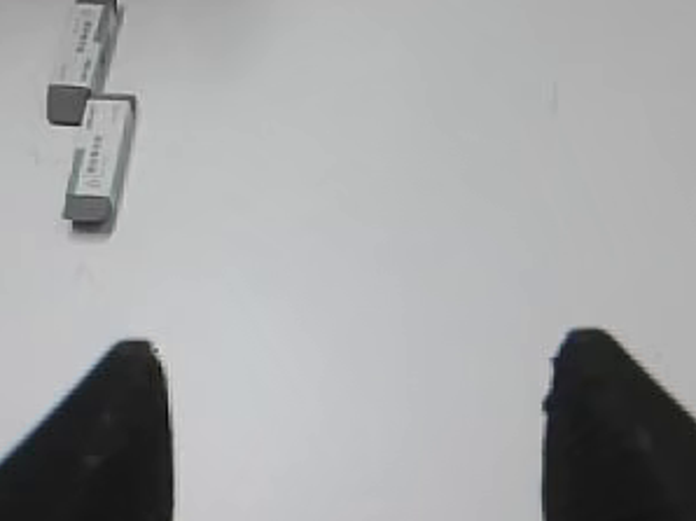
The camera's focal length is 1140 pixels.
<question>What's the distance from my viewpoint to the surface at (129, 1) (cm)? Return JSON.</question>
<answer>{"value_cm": 45.8}</answer>
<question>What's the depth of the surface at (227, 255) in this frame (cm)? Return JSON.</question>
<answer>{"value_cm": 39.1}</answer>
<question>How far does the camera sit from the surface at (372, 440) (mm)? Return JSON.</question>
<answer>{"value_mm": 353}</answer>
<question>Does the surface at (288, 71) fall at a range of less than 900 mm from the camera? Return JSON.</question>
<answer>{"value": true}</answer>
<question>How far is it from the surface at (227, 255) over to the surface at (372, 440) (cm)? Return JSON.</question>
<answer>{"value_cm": 8.3}</answer>
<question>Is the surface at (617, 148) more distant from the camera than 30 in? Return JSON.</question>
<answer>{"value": false}</answer>
